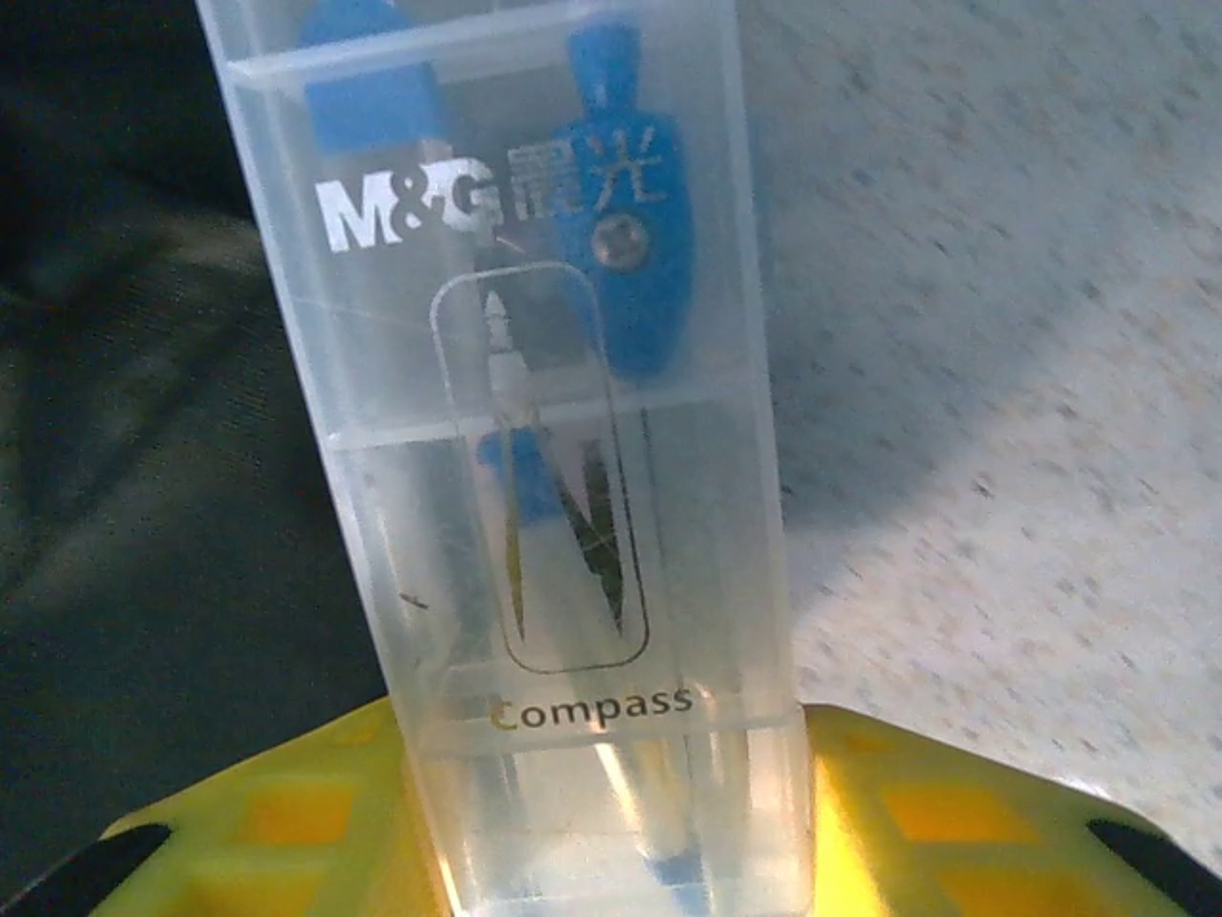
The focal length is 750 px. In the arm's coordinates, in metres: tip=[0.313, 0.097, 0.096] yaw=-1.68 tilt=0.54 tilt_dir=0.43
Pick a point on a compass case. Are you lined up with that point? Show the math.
Compass case: pixel (545, 421)
Going straight down, the gripper lands at: (624, 743)
Error right in the picture ≈ -0.003 m
Error up in the picture ≈ 0.039 m
Picture right, in the arm's axes = (cos(yaw), sin(yaw)) = (cos(-1.68), sin(-1.68)) = (-0.109, -0.994)
Picture up, in the arm's axes = (-sin(yaw), cos(yaw)) = (0.994, -0.109)
Move = error right × picture right + error up × picture up = -0.003 × (-0.109, -0.994) + 0.039 × (0.994, -0.109) = (0.039, -0.001) m
Target = tip + move = (0.313, 0.097) + (0.039, -0.001) = (0.352, 0.096) m
Distance to move = √(0.039² + (-0.001)²) = 0.039 m
Lined up (within 0.02 m)? 0.039 ≥ 0.02, so no
